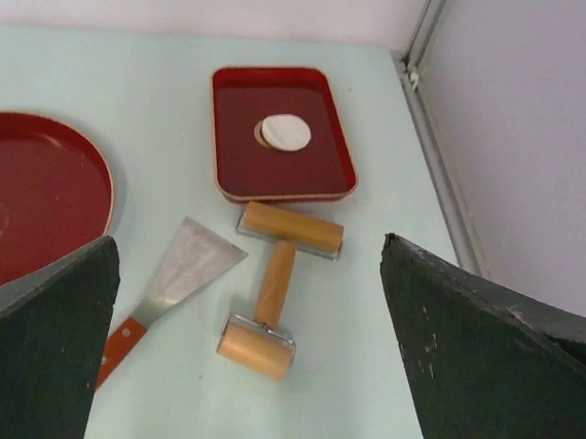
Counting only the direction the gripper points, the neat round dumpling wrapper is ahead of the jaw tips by 34.7cm.
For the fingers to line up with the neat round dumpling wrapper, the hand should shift 4.4cm right.
